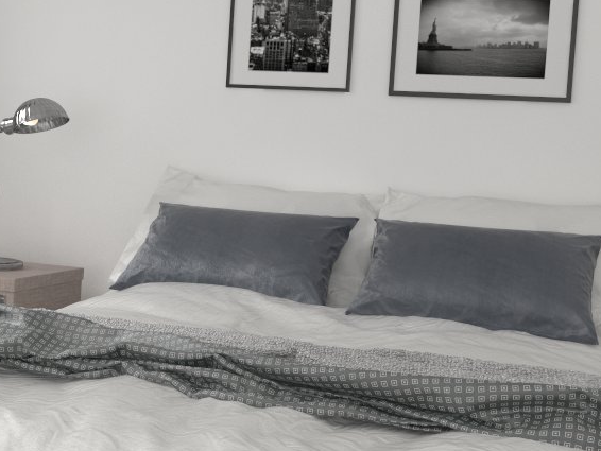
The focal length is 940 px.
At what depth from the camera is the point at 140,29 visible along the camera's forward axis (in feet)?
13.6

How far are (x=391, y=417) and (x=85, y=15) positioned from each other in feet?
9.50

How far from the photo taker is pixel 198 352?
2.14 meters

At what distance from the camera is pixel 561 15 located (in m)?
3.63

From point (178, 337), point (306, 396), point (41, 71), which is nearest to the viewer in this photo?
point (306, 396)

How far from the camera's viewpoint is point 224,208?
12.2ft

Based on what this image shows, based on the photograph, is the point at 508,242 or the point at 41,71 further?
the point at 41,71

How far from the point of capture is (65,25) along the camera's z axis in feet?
14.0

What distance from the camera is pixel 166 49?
413cm

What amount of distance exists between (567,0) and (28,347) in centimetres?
247

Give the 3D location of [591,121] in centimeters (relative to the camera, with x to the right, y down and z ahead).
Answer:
(113, -40, 362)

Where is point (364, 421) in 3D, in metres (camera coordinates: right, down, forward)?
(0.14, 0.42, 2.03)

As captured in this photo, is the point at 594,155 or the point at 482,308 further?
the point at 594,155

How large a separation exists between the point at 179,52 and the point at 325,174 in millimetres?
849

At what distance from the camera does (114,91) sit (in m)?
4.21

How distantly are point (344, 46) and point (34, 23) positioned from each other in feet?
4.83

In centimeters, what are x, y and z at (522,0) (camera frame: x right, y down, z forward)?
(87, -88, 367)

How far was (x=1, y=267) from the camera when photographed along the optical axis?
377 cm

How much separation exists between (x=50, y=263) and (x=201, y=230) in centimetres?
116

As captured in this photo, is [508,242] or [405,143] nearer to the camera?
[508,242]

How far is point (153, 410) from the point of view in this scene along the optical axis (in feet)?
6.39

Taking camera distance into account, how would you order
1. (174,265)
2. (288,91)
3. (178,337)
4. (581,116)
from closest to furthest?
(178,337), (174,265), (581,116), (288,91)

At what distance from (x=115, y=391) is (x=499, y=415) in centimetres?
80
